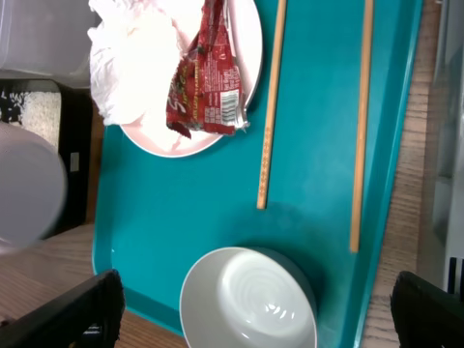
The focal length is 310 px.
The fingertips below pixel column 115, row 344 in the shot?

No.

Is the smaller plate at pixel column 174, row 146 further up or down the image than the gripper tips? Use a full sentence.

The smaller plate at pixel column 174, row 146 is further up in the image.

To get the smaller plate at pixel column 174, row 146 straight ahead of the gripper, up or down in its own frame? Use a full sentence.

In the gripper's own frame, pointing straight at the smaller plate at pixel column 174, row 146 requires the gripper to move down.

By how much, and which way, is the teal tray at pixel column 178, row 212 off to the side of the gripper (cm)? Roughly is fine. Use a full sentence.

The left-right offset of the teal tray at pixel column 178, row 212 with respect to the end effector is 8 cm left.

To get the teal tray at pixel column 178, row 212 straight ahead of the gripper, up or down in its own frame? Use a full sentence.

In gripper coordinates, pointing straight at the teal tray at pixel column 178, row 212 requires the gripper to move down.

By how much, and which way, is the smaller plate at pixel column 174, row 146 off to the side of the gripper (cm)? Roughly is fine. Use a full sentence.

The left-right offset of the smaller plate at pixel column 174, row 146 with respect to the end effector is 8 cm left.

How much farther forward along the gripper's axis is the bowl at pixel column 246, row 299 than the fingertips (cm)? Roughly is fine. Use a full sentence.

To be level with the bowl at pixel column 246, row 299, the gripper must still advance 14 cm.

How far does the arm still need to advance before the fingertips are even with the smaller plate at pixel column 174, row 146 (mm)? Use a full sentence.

Along where the gripper points, the separation between its tips and the smaller plate at pixel column 174, row 146 is 225 mm.

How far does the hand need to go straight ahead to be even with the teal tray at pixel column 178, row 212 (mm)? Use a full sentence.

Measured along the approach axis, the fingertips are short of the teal tray at pixel column 178, row 212 by 208 mm.

